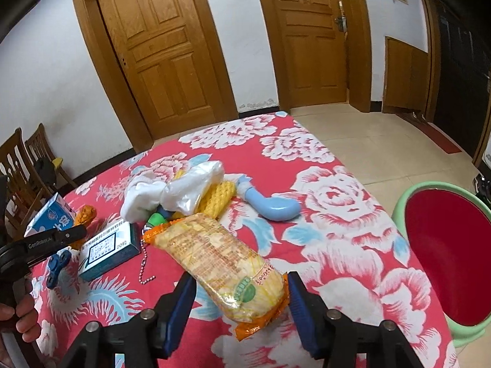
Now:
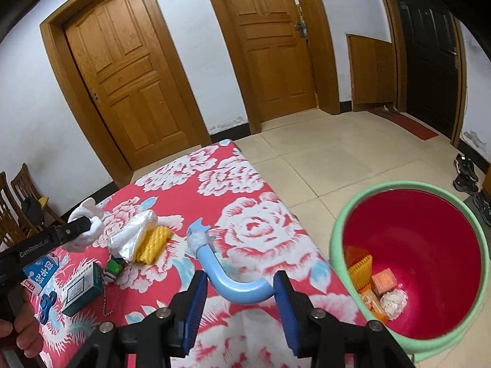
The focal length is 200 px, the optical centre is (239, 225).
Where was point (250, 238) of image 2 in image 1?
[333, 206]
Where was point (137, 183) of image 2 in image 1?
[181, 140]
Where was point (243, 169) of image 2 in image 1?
[309, 141]
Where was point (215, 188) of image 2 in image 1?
[282, 153]
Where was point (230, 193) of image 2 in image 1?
[300, 160]
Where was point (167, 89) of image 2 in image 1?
[200, 62]
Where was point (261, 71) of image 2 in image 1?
[297, 58]
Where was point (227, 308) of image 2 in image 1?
[318, 276]
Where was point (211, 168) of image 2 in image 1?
[273, 134]
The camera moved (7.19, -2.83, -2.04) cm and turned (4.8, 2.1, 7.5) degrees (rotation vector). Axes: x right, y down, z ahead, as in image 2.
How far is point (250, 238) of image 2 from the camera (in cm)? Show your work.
In image 1: (333, 206)
Lens distortion: too large to triangulate
Depth ~ 20.6 cm
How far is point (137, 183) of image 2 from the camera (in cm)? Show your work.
In image 1: (181, 140)
Lens distortion: too large to triangulate
Depth ~ 37.6 cm
